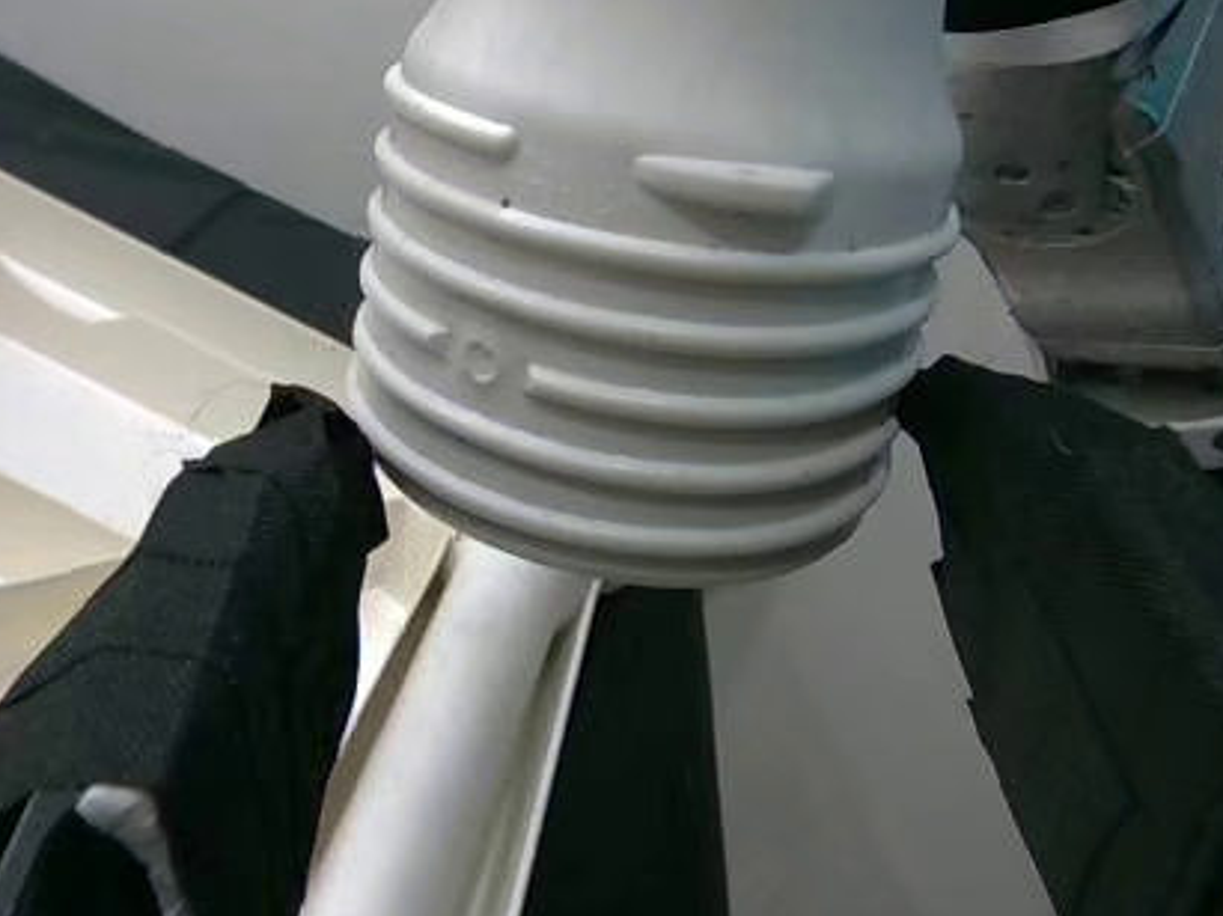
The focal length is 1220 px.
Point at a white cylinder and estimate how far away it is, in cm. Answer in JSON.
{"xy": [662, 221], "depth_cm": 8.5}
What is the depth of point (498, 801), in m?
0.299
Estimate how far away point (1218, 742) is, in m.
0.062
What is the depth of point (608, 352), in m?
0.087
